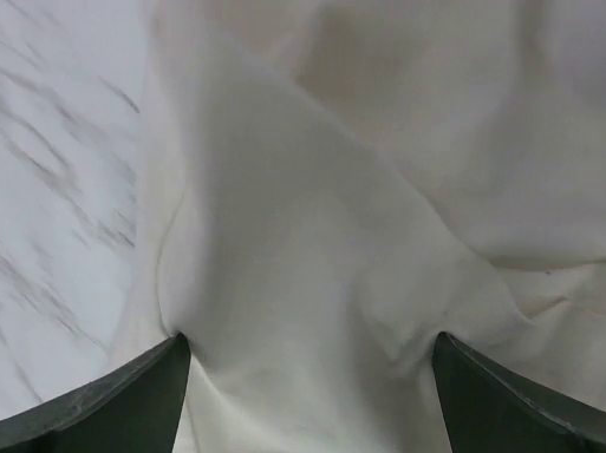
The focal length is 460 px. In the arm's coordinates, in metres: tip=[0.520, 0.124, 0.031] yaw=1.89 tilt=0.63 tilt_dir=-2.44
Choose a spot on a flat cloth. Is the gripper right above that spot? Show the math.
Flat cloth: pixel (318, 236)
Going straight down, the gripper lands at: (312, 344)
Gap right in the image ~ 0.001 m
Gap up in the image ~ 0.035 m
Image right, in the arm's axes = (cos(yaw), sin(yaw)) = (cos(1.89), sin(1.89)) = (-0.314, 0.949)
Image up, in the arm's axes = (-sin(yaw), cos(yaw)) = (-0.949, -0.314)
Move = gap right * image right + gap up * image up = 0.001 * (-0.314, 0.949) + 0.035 * (-0.949, -0.314) = (-0.034, -0.010) m
New position = tip + move = (0.520, 0.124) + (-0.034, -0.010) = (0.486, 0.114) m
Distance to move = sqrt((-0.034)**2 + (-0.010)**2) = 0.035 m
Lined up (within 0.02 m)? 0.035 >= 0.02, so no
